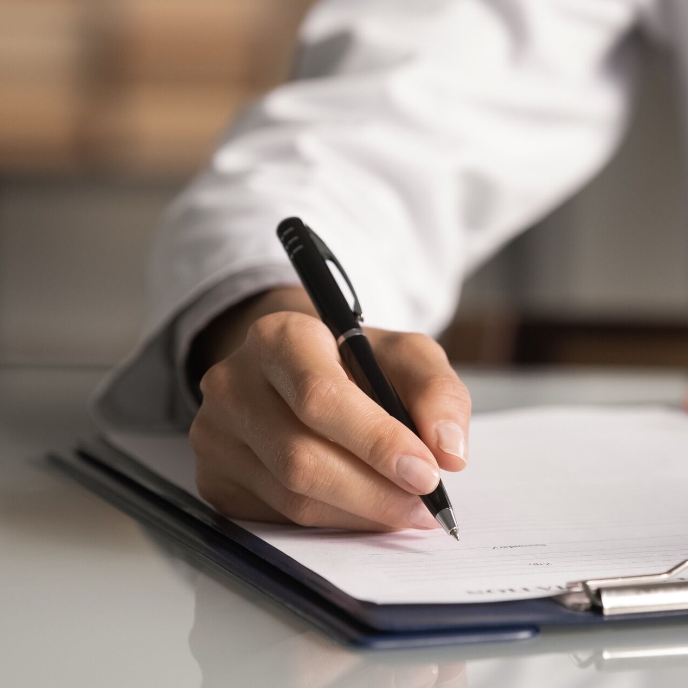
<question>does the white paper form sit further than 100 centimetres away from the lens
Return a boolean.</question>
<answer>False</answer>
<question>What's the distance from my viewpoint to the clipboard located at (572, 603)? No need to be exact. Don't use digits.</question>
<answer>Sixty centimetres</answer>
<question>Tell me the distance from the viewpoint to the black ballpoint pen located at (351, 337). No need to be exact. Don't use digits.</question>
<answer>Seventy-one centimetres</answer>
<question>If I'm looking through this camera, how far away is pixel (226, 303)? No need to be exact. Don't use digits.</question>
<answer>Eighty-five centimetres</answer>
